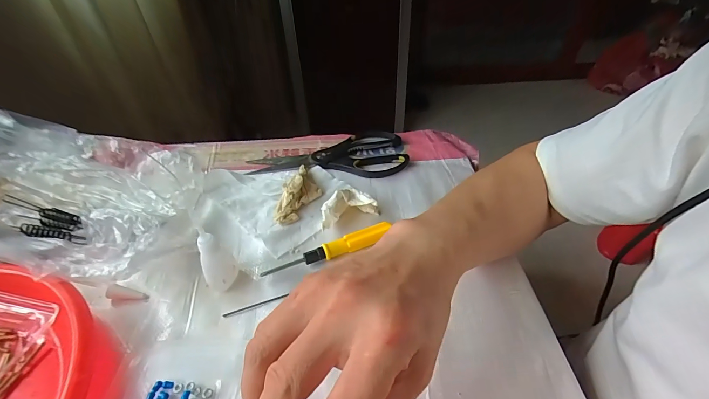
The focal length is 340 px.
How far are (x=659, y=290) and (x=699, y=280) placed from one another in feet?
0.10

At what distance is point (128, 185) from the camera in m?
0.40

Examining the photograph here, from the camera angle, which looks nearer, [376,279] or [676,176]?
[376,279]

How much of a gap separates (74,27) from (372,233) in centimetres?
99.7

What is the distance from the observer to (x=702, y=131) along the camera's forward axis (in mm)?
210

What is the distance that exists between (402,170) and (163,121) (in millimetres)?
1036

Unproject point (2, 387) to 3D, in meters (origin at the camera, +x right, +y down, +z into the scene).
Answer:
(-0.279, 0.150, 0.273)

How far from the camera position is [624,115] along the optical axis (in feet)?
0.90

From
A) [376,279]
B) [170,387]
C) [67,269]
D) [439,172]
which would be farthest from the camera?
[439,172]

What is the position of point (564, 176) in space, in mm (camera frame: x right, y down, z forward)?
(188, -21, 308)

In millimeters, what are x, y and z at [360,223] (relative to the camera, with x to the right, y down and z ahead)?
(7, 28, 404)

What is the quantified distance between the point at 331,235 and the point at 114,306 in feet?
0.73

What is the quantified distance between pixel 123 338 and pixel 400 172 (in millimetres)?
350

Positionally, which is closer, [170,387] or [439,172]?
[170,387]

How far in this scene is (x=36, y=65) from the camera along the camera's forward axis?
91.4cm

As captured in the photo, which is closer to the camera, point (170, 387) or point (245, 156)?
point (170, 387)

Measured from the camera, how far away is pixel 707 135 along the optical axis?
0.685ft

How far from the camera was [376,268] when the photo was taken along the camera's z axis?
0.19 metres

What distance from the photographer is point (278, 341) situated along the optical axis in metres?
0.17

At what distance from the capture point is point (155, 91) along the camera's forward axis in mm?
1162

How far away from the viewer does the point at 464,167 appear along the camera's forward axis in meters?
0.47

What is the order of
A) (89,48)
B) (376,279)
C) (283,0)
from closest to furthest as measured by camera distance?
(376,279) < (89,48) < (283,0)

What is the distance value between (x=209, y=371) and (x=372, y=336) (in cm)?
19.6
